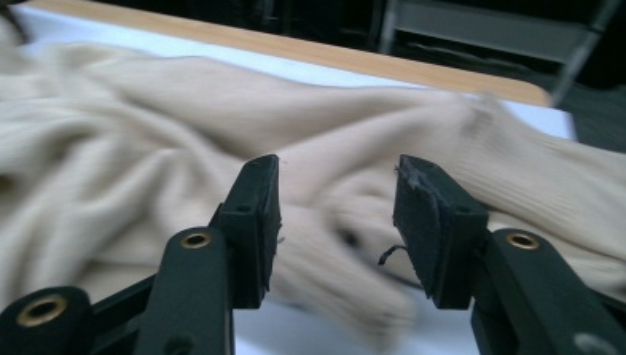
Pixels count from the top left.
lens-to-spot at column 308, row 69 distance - 14.9 in
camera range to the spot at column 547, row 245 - 2.7 in
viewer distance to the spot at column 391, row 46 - 63.3 in
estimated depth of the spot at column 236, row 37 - 18.2 in
